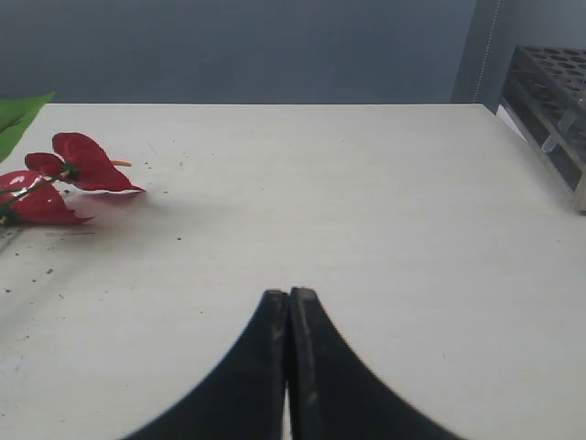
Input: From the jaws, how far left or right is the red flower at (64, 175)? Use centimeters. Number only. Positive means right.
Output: -20.4
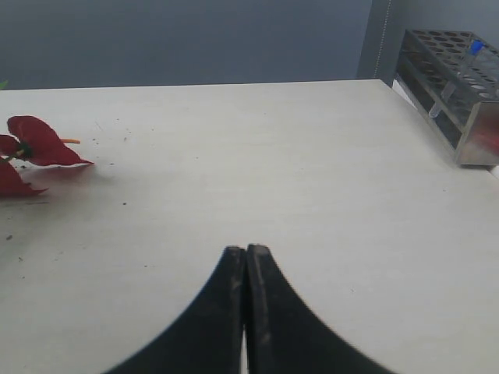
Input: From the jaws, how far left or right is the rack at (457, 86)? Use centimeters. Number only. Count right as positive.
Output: 25.3
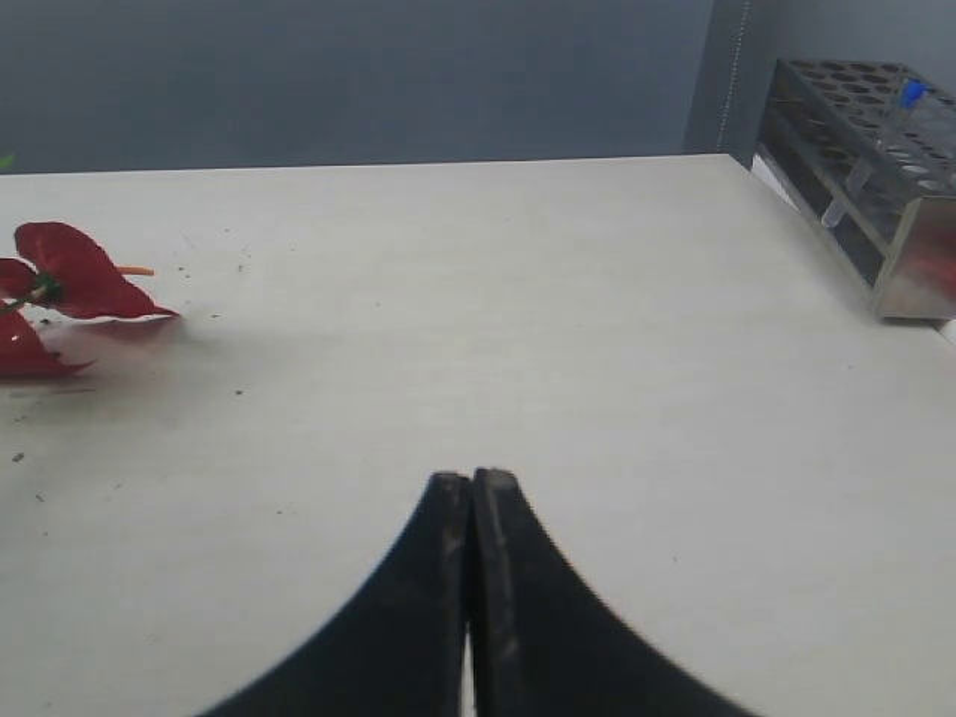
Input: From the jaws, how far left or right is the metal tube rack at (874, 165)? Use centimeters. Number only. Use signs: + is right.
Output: 25.2
